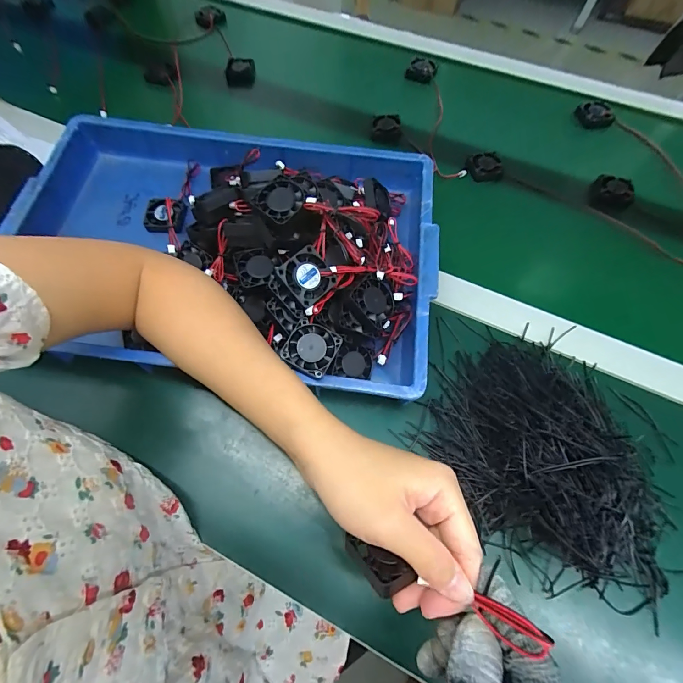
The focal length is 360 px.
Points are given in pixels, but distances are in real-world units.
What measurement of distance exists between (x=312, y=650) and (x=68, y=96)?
908mm

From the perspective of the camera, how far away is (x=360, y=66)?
727 mm

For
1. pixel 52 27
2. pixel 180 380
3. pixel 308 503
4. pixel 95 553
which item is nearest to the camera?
pixel 95 553

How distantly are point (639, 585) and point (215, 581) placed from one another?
1.119 ft

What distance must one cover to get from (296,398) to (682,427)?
1.167ft

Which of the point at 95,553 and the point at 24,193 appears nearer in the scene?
the point at 95,553

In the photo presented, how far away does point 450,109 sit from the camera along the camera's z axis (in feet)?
1.932

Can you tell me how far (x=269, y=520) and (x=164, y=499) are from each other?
86 millimetres

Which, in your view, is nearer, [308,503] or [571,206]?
[308,503]

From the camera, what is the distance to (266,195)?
1.021 ft

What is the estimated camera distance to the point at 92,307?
241mm

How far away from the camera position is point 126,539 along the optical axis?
0.209 m

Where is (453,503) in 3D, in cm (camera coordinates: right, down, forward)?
(6.1, 8.9, 20.1)

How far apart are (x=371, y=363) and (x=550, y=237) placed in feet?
1.081

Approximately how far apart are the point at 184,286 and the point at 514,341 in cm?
31.4

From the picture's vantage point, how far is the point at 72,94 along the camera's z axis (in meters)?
0.621

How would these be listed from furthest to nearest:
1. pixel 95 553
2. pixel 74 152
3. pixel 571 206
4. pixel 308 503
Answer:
1. pixel 571 206
2. pixel 74 152
3. pixel 308 503
4. pixel 95 553

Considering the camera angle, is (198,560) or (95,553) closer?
(95,553)

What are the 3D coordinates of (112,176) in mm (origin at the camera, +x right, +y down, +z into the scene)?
(-287, -206, 442)

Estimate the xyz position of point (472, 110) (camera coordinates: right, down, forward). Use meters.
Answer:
(0.206, -0.365, 0.593)

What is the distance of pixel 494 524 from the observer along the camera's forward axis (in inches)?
11.64

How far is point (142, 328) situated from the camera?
275mm

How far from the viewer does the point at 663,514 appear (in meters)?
0.305
